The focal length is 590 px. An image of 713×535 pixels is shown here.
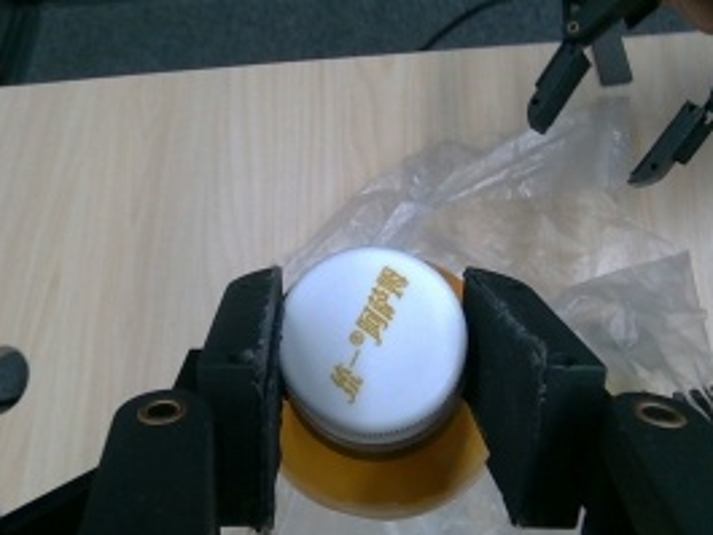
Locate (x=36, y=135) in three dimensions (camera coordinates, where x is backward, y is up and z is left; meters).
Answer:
(-0.464, 0.108, 0.262)

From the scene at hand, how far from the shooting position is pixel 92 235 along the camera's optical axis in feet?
1.396

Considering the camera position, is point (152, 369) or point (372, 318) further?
point (152, 369)

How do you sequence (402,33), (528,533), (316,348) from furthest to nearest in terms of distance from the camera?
(402,33), (528,533), (316,348)

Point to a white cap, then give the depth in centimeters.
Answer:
[372,342], 8.8 centimeters

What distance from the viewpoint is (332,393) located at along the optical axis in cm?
8.6

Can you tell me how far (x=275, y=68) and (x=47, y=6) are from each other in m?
1.286

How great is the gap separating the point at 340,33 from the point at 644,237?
41.30 inches

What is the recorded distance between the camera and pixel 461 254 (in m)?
0.383

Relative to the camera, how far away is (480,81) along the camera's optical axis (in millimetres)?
432

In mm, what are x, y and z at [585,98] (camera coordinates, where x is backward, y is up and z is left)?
(-419, 118, -159)

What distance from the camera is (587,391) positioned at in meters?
0.073

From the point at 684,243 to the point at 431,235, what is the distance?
0.157 meters

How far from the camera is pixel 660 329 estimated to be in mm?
310

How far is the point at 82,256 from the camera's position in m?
0.421

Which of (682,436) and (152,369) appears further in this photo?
(152,369)

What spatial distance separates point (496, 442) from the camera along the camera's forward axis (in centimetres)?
8.7

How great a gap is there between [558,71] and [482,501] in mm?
208
